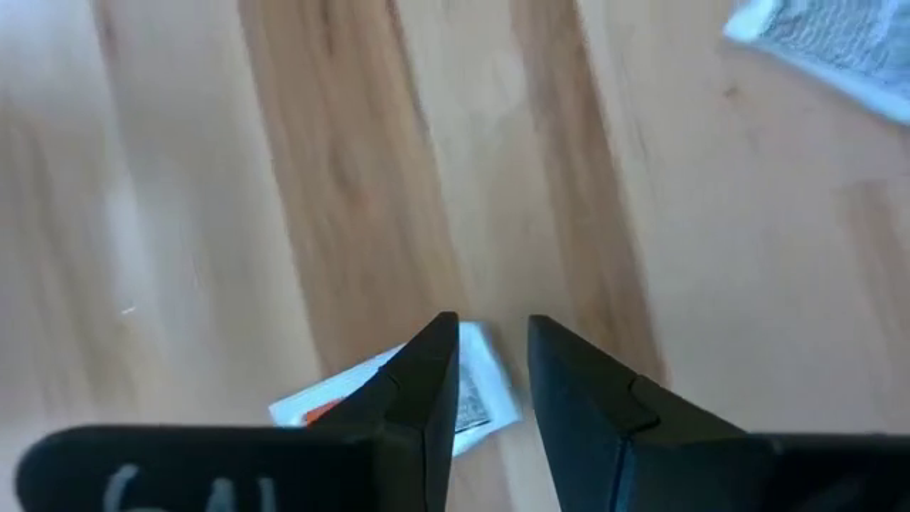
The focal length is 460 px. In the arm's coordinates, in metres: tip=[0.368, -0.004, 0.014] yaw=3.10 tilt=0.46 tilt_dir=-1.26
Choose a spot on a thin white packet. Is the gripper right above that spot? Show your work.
Thin white packet: at (842, 37)
Spot straight below the gripper: (503, 337)
Offset right in the picture ≈ 0.080 m
Offset up in the picture ≈ 0.070 m
Picture right, in the arm's axes = (cos(yaw), sin(yaw)) = (cos(3.10), sin(3.10)) = (-0.999, 0.042)
Picture up, in the arm's axes = (-sin(yaw), cos(yaw)) = (-0.042, -0.999)
Move = offset right * picture right + offset up * picture up = 0.080 * (-0.999, 0.042) + 0.070 * (-0.042, -0.999) = (-0.083, -0.067) m
New position = tip + move = (0.368, -0.004) + (-0.083, -0.067) = (0.285, -0.071) m
Distance to move = sqrt((-0.083)^2 + (-0.067)^2) = 0.107 m
Lined up (within 0.02 m)? 0.107 >= 0.02, so no
